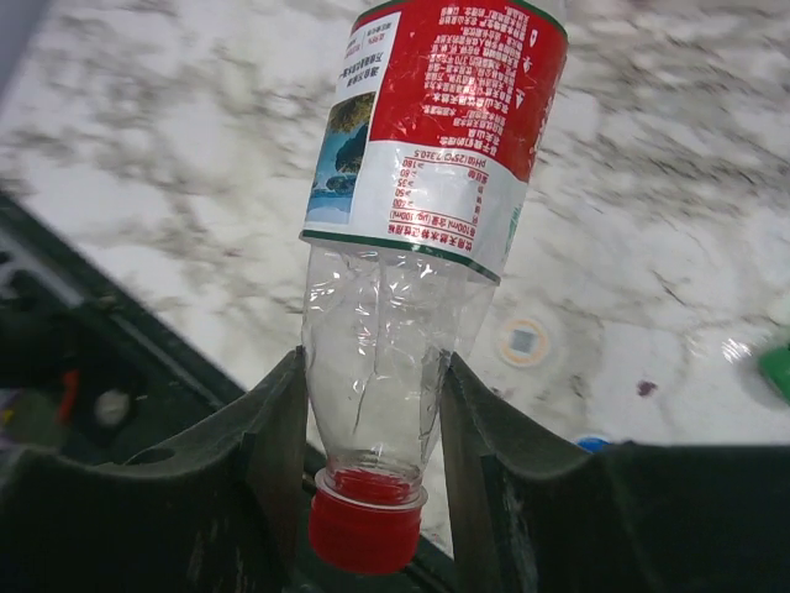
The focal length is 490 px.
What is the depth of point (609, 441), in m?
0.256
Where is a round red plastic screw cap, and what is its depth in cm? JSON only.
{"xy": [372, 536], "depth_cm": 11.8}
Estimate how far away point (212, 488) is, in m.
0.070
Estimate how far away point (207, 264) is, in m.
0.372
